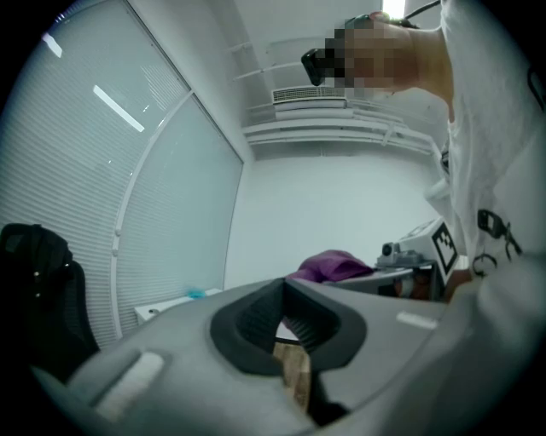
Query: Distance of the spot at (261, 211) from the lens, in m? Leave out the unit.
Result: 1.61
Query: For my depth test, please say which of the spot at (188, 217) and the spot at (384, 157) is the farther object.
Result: spot at (384, 157)
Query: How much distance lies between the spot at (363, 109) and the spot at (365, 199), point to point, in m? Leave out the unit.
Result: 1.33
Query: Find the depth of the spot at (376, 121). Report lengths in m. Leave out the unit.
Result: 1.25
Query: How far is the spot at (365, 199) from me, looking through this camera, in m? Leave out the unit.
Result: 1.46
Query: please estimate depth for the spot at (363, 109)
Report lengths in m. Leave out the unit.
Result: 1.31
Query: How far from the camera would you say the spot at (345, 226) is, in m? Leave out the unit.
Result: 1.39
